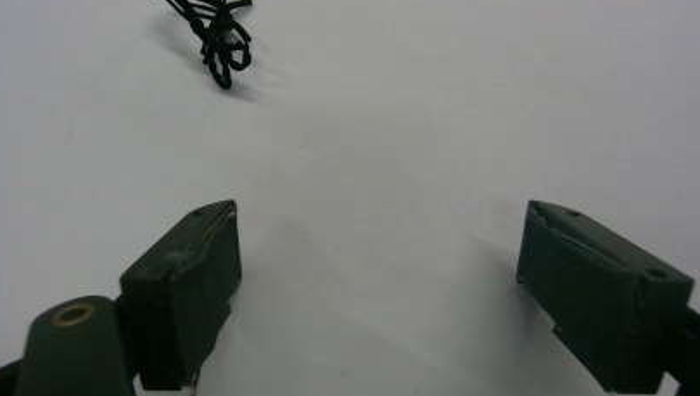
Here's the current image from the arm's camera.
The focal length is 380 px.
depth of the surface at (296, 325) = 10.0 centimeters
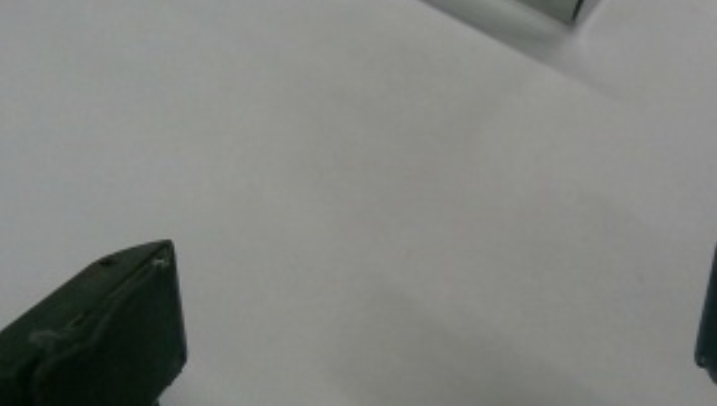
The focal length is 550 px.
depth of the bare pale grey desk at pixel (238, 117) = 17.3 centimeters
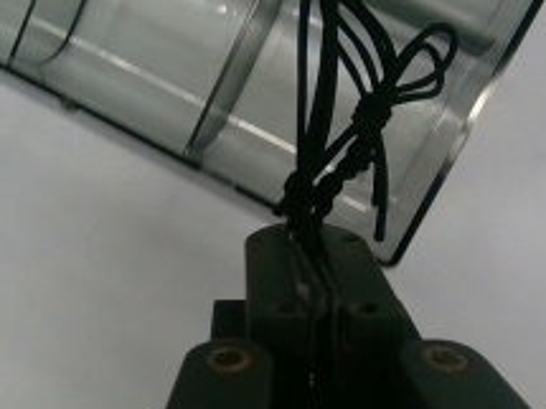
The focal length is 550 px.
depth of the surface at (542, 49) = 16.4 centimeters
